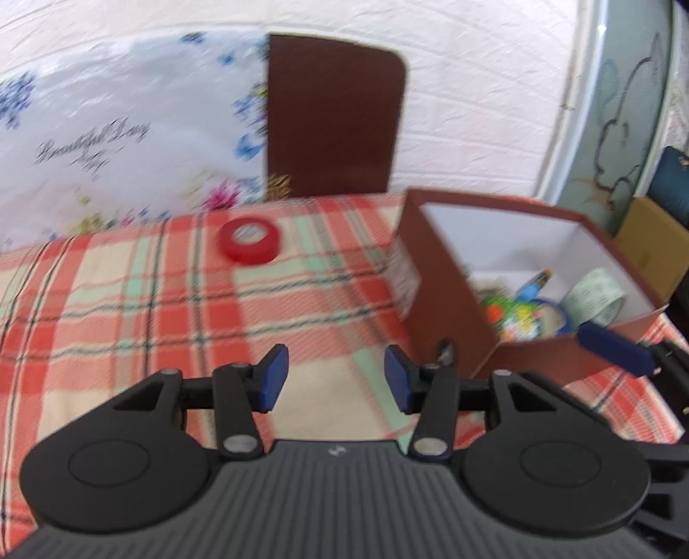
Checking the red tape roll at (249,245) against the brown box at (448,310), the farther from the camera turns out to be the red tape roll.
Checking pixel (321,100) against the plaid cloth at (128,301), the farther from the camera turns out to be pixel (321,100).
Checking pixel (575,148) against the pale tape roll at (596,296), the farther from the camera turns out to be pixel (575,148).
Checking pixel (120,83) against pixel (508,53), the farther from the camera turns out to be pixel (508,53).
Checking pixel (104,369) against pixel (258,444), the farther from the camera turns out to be pixel (104,369).
